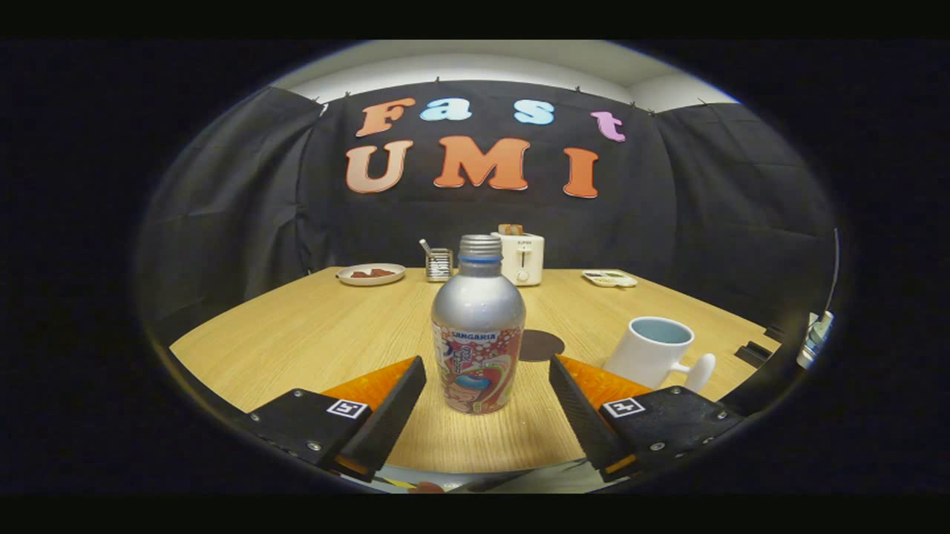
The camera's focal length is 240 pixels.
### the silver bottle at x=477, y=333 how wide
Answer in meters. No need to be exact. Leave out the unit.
0.06

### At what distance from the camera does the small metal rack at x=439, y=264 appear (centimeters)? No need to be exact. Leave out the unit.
65

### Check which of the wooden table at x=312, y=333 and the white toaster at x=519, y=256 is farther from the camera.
white toaster

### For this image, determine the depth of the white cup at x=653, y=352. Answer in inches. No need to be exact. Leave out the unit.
6

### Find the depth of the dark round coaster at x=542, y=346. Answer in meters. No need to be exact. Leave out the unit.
0.31

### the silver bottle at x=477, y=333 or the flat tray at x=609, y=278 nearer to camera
silver bottle

